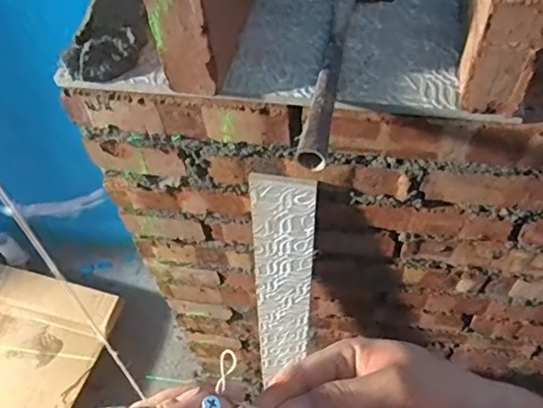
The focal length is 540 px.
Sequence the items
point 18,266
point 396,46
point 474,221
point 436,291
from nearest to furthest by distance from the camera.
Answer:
point 396,46, point 474,221, point 436,291, point 18,266

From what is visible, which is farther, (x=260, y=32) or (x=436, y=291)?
(x=436, y=291)

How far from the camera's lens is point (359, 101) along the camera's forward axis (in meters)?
0.47

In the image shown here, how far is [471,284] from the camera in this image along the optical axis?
2.146 ft

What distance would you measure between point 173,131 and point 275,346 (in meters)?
0.39

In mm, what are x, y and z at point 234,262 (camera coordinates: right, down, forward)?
(-48, 79, 707)

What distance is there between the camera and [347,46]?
19.69 inches

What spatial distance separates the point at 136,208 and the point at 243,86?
0.23 metres

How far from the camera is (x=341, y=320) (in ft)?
2.62

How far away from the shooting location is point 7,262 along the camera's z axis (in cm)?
134.0

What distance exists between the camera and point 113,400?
122.7cm

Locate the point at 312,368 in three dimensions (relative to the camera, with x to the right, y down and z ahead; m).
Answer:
(0.023, 0.092, 0.292)

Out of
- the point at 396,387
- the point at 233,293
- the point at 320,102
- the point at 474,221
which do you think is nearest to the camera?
the point at 396,387

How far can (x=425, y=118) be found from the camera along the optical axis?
0.46 meters

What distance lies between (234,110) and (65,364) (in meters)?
0.90

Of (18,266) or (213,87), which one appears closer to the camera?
(213,87)

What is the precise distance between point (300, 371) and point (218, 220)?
14.23 inches

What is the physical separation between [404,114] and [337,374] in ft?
0.82

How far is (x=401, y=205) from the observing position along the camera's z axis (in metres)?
0.55

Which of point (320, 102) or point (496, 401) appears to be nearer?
point (496, 401)

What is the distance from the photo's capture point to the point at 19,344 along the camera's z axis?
1.19 metres

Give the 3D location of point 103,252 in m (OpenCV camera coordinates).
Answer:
(-0.420, 0.125, 1.357)

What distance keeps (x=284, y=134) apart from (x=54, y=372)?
92.1cm
